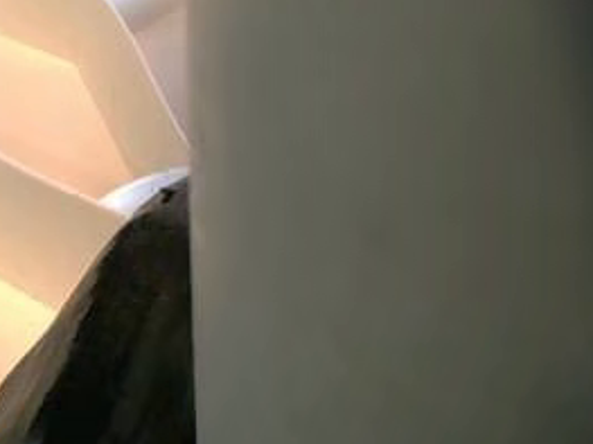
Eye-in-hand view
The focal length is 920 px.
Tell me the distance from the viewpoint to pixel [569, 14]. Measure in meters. Roughly 0.041 meters from the viewpoint.
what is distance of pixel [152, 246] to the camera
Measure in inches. Pixel [152, 246] sits about 2.8 inches away.
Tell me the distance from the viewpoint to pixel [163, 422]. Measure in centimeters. About 6.3 centimeters from the camera.
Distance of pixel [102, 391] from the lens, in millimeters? The depth is 63 millimeters.
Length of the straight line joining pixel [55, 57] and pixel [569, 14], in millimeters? Around 177 millimeters, point to point.
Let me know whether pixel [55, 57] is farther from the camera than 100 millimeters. Yes
